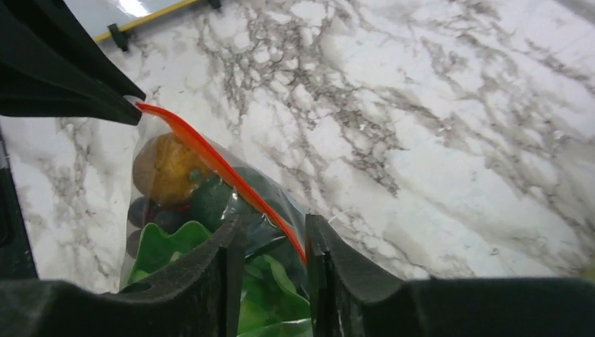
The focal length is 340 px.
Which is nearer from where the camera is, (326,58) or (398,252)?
(398,252)

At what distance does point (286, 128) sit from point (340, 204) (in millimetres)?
115

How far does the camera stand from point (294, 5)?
491 millimetres

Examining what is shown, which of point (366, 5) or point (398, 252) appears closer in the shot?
point (398, 252)

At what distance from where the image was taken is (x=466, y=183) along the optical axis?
0.351 meters

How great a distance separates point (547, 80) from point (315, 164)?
0.283 metres

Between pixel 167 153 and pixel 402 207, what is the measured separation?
0.236m

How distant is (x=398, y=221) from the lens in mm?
344

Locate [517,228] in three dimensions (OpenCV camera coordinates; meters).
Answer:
(0.212, 0.058, 0.326)

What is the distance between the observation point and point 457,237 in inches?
12.98

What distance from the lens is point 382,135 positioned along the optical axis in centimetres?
38.7

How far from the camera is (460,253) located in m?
0.323

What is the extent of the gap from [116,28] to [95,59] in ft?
1.108

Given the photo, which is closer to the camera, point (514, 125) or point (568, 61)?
point (514, 125)

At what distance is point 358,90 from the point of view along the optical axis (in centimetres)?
41.6

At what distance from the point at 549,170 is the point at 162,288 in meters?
0.397

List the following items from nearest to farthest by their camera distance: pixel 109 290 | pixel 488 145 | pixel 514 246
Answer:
pixel 109 290
pixel 514 246
pixel 488 145

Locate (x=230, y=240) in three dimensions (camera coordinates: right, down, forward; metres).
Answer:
(-0.024, 0.026, 0.119)

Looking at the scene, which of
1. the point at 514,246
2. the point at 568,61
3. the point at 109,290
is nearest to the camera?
the point at 109,290

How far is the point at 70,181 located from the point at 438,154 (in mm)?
439

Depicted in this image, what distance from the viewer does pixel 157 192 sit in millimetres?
224

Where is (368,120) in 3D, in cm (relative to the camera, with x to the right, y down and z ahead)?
(8.2, -5.6, 39.7)

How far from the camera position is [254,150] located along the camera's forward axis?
399 mm
